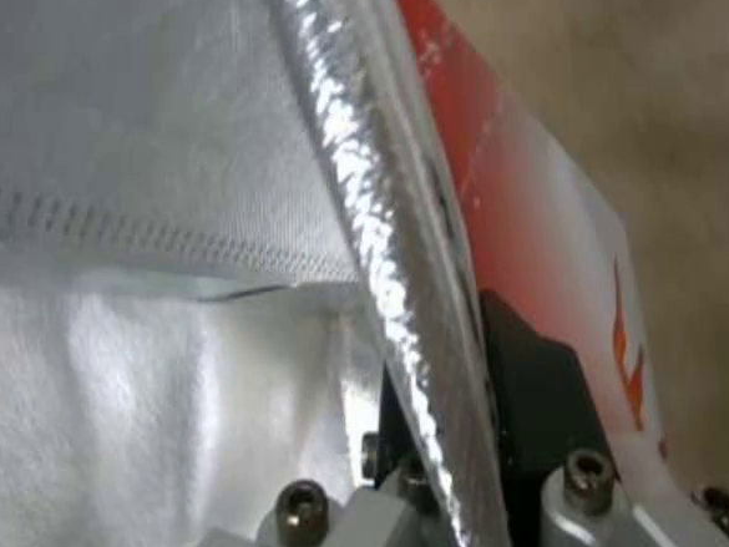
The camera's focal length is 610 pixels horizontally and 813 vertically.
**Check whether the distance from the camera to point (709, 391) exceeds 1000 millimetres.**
no

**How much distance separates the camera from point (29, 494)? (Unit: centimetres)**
approximately 22.6 centimetres

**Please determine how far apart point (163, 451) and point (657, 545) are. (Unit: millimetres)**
approximately 195 millimetres

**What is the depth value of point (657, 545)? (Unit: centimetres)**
approximately 7.5 centimetres

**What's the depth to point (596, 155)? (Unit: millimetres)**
approximately 782 millimetres

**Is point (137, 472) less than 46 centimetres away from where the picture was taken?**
yes

